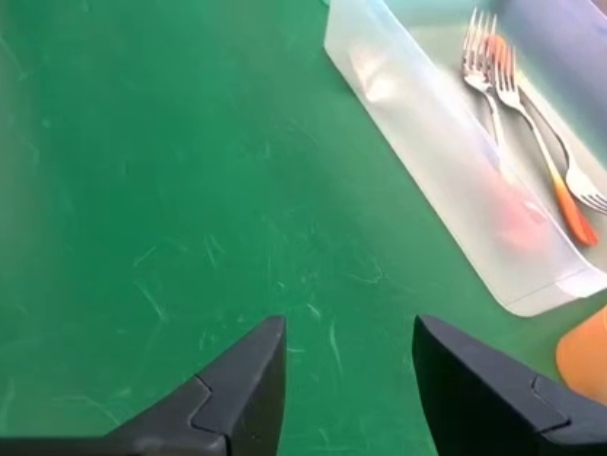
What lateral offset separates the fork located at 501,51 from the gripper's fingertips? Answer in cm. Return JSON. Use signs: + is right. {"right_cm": 14.1}
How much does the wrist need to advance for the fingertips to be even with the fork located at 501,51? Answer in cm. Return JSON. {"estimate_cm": 32.7}
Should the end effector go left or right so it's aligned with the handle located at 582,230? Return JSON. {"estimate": "right"}
